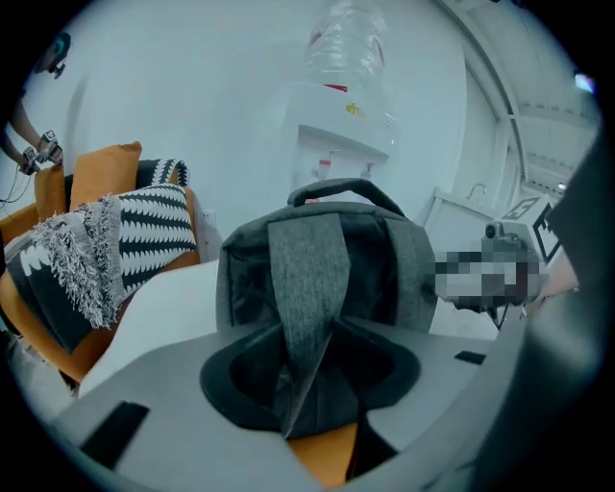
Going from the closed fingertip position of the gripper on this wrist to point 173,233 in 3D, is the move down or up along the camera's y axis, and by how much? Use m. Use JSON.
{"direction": "up", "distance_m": 0.085}

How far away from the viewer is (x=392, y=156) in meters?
0.314

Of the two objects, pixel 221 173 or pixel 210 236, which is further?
pixel 210 236

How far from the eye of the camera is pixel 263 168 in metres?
0.545

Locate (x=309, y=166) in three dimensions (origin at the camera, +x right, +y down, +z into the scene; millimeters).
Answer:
(8, -176, 305)

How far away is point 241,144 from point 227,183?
16.9cm

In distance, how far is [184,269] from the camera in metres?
0.214

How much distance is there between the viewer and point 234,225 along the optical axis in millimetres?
628

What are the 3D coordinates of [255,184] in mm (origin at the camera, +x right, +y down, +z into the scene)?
(-216, -252, 569)

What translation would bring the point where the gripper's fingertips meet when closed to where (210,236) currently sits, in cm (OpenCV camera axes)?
(-46.9, -9.0, 51.7)

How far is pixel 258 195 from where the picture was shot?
0.592 metres

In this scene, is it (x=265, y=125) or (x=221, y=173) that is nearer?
(x=265, y=125)

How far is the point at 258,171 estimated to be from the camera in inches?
21.50

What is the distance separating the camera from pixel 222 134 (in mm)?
445

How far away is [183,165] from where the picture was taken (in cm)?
45.2

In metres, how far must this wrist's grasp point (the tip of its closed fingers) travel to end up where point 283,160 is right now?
0.293

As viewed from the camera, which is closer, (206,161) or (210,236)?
(206,161)

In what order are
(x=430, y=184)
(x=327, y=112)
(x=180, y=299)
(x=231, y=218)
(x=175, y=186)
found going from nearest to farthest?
(x=180, y=299), (x=327, y=112), (x=175, y=186), (x=231, y=218), (x=430, y=184)

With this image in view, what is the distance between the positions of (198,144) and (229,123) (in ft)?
0.501

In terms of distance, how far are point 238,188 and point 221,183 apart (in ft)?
0.259

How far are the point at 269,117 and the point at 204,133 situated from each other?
0.272 metres

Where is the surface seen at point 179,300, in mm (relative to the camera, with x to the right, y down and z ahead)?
(-188, 83, 166)

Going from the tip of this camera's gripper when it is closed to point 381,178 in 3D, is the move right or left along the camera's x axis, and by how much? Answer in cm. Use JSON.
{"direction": "right", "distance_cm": 19.8}

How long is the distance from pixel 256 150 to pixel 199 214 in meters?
0.380

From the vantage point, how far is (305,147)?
0.912 feet

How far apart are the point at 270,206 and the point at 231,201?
17.6 centimetres

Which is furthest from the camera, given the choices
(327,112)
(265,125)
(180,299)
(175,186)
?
(265,125)
